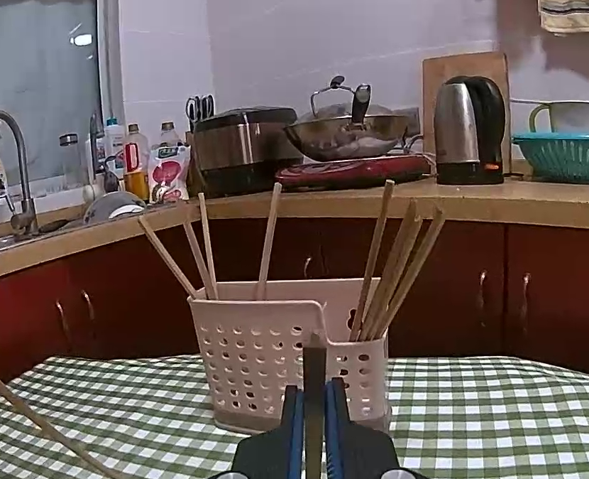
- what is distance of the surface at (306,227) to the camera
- 85.6 centimeters
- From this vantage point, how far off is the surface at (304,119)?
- 103.1 centimeters
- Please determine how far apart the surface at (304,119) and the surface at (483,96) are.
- 43.2 centimeters
